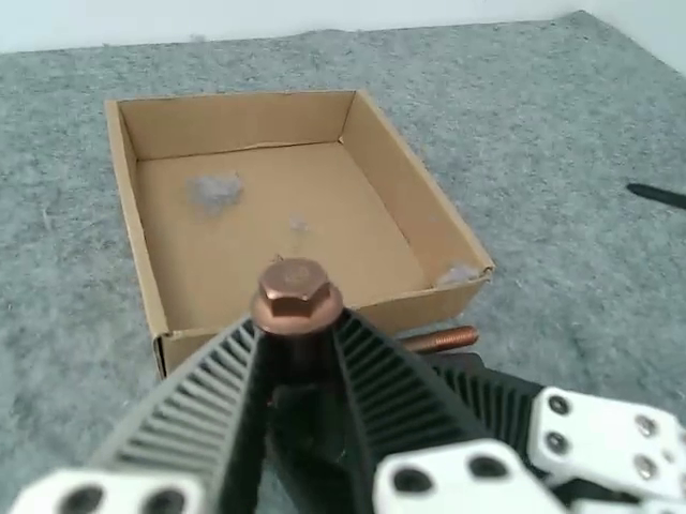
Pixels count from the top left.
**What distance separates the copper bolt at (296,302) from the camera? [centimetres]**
It's about 10.2 centimetres away.

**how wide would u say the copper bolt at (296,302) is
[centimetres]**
2.0 centimetres, roughly.

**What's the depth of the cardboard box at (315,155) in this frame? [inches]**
Looks like 12.1 inches.

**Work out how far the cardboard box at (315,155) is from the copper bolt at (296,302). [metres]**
~0.218 metres

